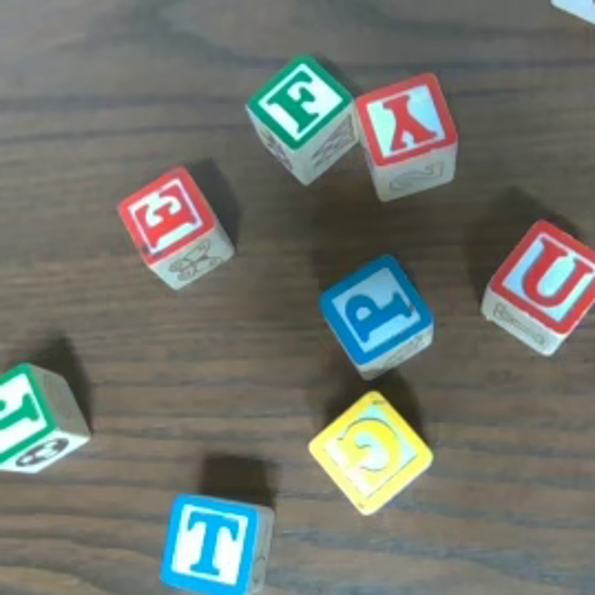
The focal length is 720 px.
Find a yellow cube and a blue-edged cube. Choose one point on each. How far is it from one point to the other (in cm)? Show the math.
Yellow cube: at (372, 452), depth: about 23.3 cm
Blue-edged cube: at (377, 315), depth: about 24.2 cm
Difference across the image: about 4.5 cm
Depth difference = 24.2 - 23.3 = 0.9 cm
Straight-line distance = sqrt(difference across the image^2 + depth difference^2) = sqrt(4.5^2 + 0.9^2) = 4.6 cm
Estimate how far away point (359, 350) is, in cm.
24.1
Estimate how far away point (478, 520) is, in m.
0.250
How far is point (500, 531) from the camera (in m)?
0.248
